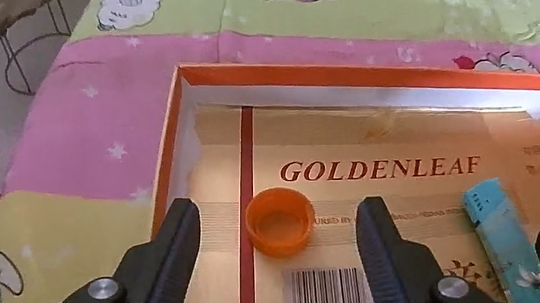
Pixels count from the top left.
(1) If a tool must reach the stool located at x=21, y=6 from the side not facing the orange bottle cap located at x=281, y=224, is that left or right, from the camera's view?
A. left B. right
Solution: A
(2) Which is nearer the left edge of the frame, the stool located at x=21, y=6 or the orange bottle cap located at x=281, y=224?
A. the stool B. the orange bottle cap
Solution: A
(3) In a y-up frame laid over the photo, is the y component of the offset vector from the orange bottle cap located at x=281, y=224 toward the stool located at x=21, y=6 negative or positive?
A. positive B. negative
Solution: A
